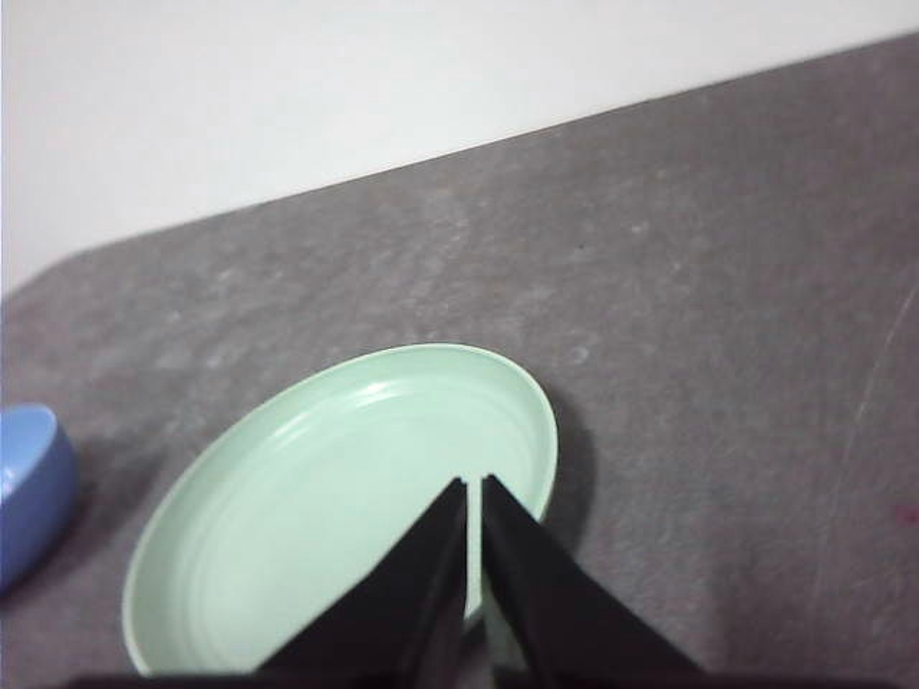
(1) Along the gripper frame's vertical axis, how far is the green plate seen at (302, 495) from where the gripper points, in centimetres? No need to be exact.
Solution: down: 12
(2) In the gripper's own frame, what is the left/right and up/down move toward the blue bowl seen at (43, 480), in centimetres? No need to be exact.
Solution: left: 23, then down: 12
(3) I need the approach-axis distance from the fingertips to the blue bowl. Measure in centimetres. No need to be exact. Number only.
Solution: 19
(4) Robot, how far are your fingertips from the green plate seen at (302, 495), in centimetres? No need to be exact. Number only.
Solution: 23
